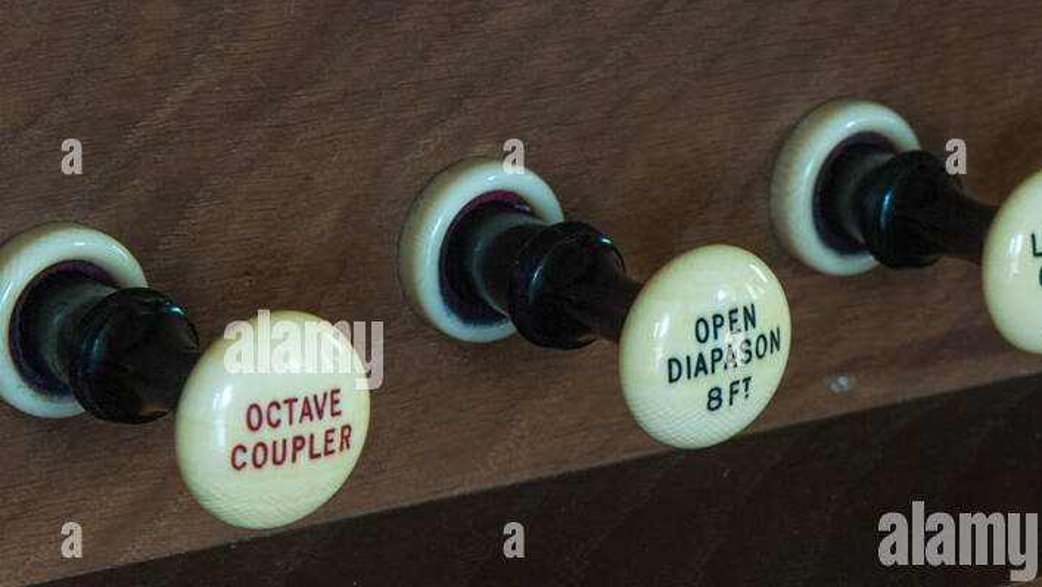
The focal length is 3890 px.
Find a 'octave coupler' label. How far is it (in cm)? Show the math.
Position in the image: (273, 419)
Endpoints: (221, 519), (320, 319)
Size in the image = sqrt((320 - 221)^2 + (519 - 319)^2) = 223 px
Physical size: about 3.1 cm
Distance = focal length * physical size / size in the image = 3890 * 3.1 / 223 = 54.1 cm
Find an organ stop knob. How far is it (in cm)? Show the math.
Position in the image: (591, 297)
Endpoints: (410, 216), (783, 376)
Size in the image = sqrt((783 - 410)^2 + (376 - 216)^2) = 406 px
Physical size: about 6.0 cm
Distance = focal length * physical size / size in the image = 3890 * 6.0 / 406 = 57.5 cm
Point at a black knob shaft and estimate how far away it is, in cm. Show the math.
Position in the image: (541, 276)
Endpoints: (447, 236), (630, 310)
Size in the image = sqrt((630 - 447)^2 + (310 - 236)^2) = 197 px
Physical size: about 2.9 cm
Distance = focal length * physical size / size in the image = 3890 * 2.9 / 197 = 57.3 cm
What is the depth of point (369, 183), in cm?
57.7
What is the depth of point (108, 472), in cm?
56.9
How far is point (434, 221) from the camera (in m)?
0.582
